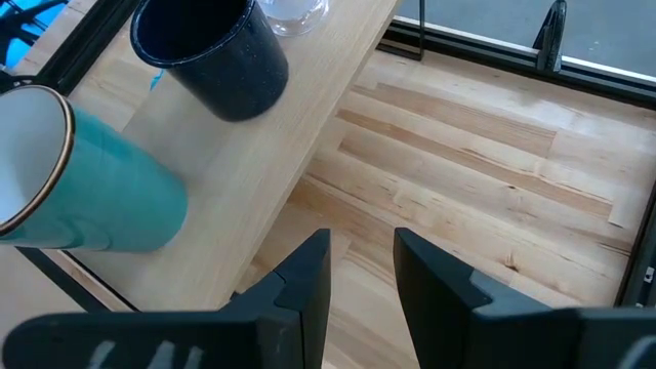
Which horizontal and vertical shift centers the end effector on the black speckled mug near x=238, y=87? 8.7 cm left, 3.6 cm up.
How far must the jaws travel forward to reach the level of the teal mug near x=92, y=198? 9.2 cm.
Is the thin gold-edged lip positioned less than 30 cm from the arm's fingertips? Yes.
Is the teal mug near x=92, y=198 positioned to the left or right of the gripper in this frame? Left.
